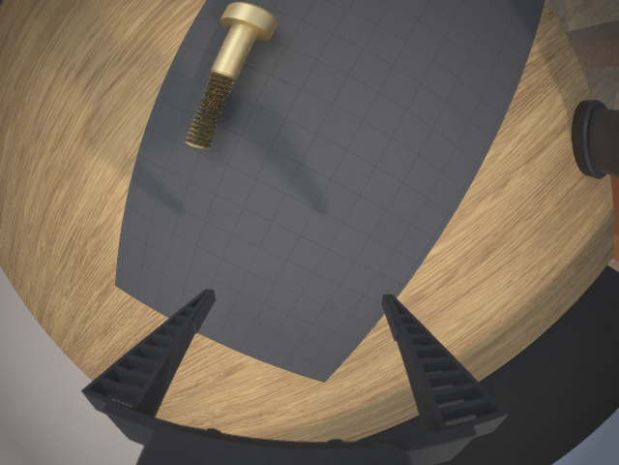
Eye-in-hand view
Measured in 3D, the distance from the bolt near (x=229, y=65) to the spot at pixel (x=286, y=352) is 26 centimeters.
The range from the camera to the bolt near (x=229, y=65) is 14 centimeters.
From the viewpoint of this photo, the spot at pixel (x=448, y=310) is 24 centimeters away.
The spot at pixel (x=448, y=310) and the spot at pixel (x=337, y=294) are 12 centimeters apart.
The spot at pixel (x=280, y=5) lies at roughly 15 centimeters from the camera.
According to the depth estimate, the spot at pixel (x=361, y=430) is 32 centimeters from the camera.
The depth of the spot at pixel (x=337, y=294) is 23 centimeters.
